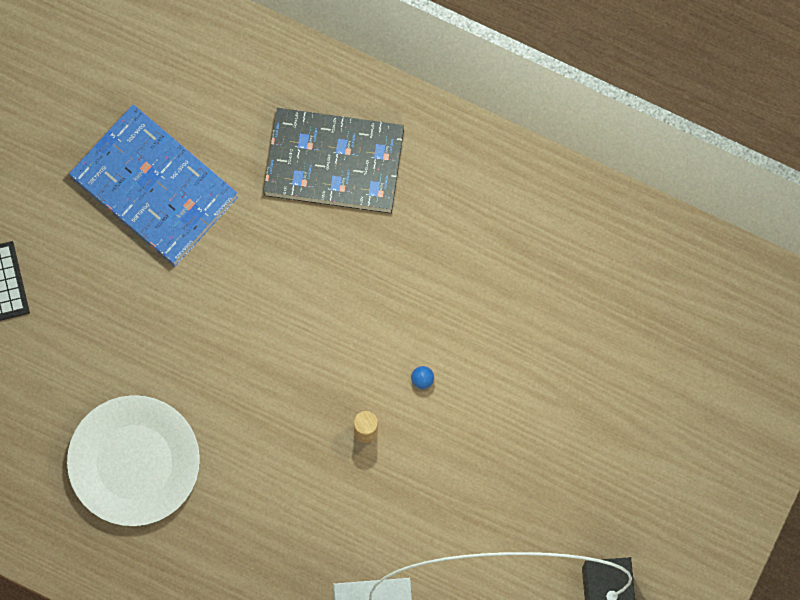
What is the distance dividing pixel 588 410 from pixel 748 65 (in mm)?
1228

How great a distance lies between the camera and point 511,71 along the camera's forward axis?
16.988ft

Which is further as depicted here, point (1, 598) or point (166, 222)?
point (1, 598)

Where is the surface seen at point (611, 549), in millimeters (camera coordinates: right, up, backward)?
(357, -421, -5290)

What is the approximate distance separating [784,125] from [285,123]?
50.99 inches

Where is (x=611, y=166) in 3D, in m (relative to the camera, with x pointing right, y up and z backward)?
(0.366, 0.231, -5.426)

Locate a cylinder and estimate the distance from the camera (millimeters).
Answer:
(365, 426), 5250 millimeters

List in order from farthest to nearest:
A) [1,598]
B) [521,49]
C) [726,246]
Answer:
[1,598] > [726,246] > [521,49]

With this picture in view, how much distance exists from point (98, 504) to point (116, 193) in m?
0.54

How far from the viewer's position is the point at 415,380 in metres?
5.32

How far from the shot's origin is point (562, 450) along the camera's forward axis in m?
5.33

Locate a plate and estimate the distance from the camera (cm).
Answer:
(133, 460), 531.6 cm

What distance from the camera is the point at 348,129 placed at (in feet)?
17.77

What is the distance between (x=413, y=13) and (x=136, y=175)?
1.974 ft

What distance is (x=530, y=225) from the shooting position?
5412 mm

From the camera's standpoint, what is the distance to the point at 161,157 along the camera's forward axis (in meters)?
5.40

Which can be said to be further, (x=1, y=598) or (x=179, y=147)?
(x=1, y=598)

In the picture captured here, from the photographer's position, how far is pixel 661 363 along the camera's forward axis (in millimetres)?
5360

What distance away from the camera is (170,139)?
5.41m
